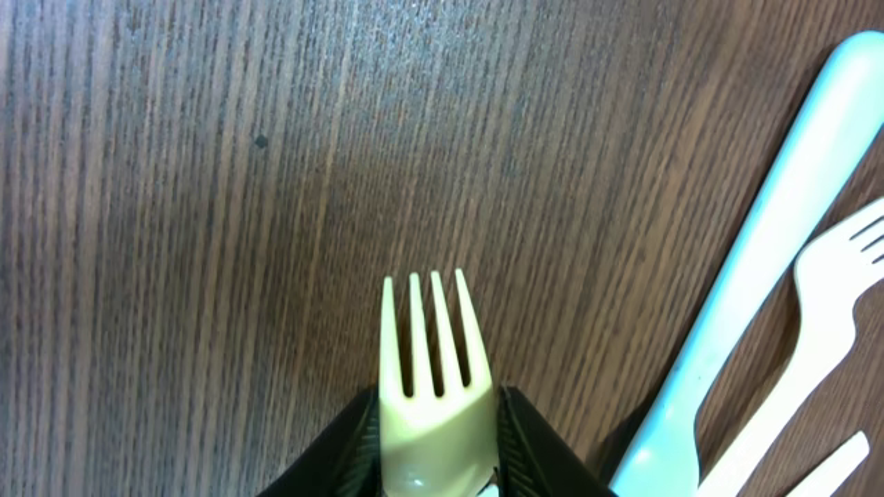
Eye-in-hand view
**How far off are the gripper fingertips from the white fork at [437, 428]? (in cm) Roughly is fine.**
1 cm

